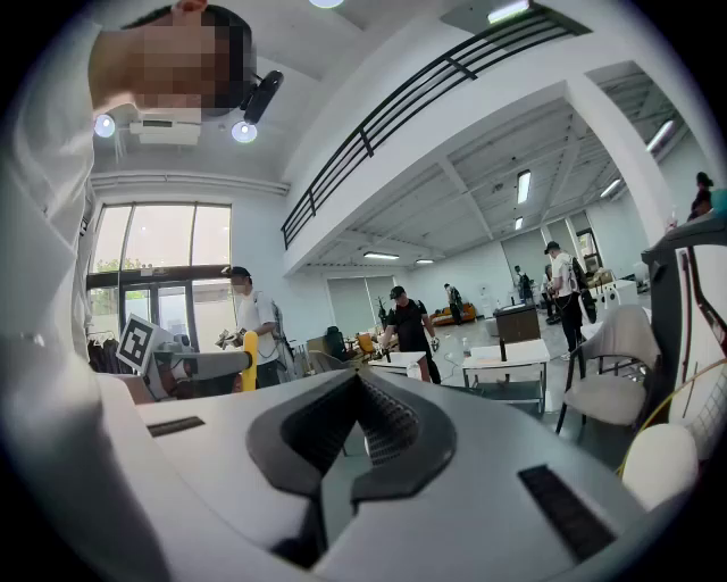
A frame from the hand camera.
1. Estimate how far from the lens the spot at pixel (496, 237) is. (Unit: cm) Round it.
450 centimetres
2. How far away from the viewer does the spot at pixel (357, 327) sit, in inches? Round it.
205 inches
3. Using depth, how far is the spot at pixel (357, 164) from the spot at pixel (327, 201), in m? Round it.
0.72 metres
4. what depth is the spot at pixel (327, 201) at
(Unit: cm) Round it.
249 centimetres
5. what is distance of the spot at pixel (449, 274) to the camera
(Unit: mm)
5575 millimetres
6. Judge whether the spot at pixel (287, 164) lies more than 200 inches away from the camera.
no
